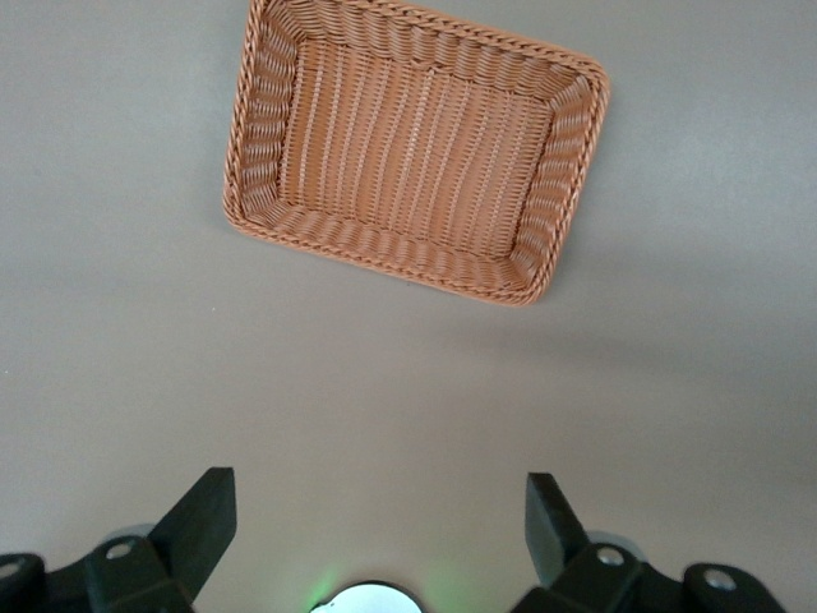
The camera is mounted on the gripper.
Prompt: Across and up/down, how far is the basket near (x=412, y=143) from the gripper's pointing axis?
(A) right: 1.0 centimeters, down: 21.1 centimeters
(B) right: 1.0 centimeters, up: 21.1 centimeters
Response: B

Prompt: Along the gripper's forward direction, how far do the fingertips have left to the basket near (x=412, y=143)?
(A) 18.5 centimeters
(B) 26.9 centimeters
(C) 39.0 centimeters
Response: C

